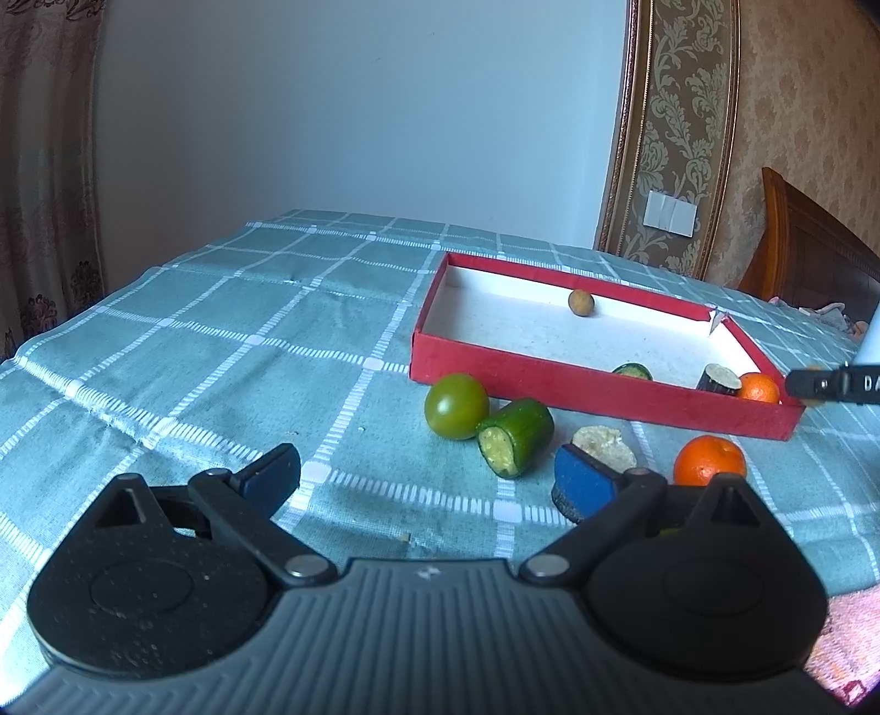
The cut cucumber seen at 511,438, as compared with the light switch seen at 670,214, is found further to the left in the image.
In this picture, the green tomato seen at 456,403 is positioned, with respect to the orange seen at 707,455, to the left.
The way the orange seen at 707,455 must go, vertically in the frame, to land at the light switch is up.
Which way the green tomato seen at 456,403 moves to reach the red box seen at 637,316, left or right in the image: right.
